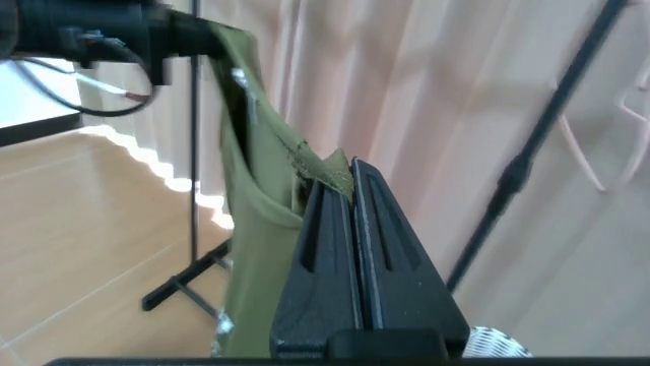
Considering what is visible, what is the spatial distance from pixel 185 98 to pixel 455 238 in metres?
0.964

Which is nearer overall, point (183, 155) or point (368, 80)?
point (368, 80)

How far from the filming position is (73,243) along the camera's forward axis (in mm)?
1126

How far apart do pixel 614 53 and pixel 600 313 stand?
653mm

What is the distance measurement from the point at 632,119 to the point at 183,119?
1221 mm

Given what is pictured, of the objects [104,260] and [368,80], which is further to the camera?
[104,260]

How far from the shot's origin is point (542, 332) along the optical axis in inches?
37.01

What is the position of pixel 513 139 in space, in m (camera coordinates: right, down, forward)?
(0.434, -0.100, 0.737)

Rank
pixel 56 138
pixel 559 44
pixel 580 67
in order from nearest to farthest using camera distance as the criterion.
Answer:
pixel 580 67 < pixel 559 44 < pixel 56 138

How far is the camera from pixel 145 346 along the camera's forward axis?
915 mm

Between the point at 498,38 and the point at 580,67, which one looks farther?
the point at 498,38

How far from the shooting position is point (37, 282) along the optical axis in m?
1.021

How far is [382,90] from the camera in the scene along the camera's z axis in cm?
81.5

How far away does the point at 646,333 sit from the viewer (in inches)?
32.06

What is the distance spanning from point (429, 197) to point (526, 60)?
1.282 ft

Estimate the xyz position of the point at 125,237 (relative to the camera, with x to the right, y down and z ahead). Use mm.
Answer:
(-697, 190, 1176)

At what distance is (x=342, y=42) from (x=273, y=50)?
7.95 inches

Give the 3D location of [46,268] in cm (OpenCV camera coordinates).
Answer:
(-88.2, 27.2, 105.5)

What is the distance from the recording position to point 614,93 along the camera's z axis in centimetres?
61.6

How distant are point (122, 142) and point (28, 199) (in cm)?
39.0

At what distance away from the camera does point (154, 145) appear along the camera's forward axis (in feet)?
4.303

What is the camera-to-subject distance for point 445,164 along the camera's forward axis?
2.709 feet

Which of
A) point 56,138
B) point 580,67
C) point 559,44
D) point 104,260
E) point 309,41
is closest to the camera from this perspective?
point 580,67
